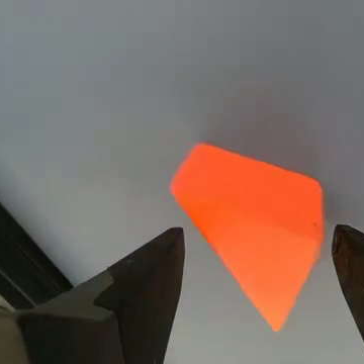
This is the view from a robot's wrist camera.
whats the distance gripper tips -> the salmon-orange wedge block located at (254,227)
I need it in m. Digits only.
0.02
